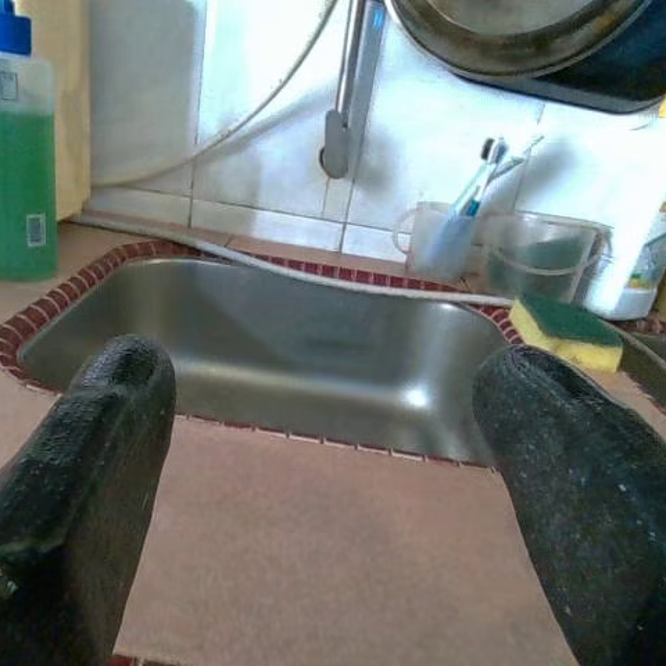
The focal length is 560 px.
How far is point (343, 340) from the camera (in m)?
0.636
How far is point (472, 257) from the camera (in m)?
0.617
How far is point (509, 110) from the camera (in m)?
0.608
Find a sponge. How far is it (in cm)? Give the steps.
Location: (566, 333)
Opposite edges: (513, 307), (622, 357)
Size in the image = sqrt((622 - 513)^2 + (357 - 307)^2) = 120 px
True size: about 10.4 cm
Distance = focal length * true size / size in the image = 560 * 10.4 / 120 = 48.5 cm
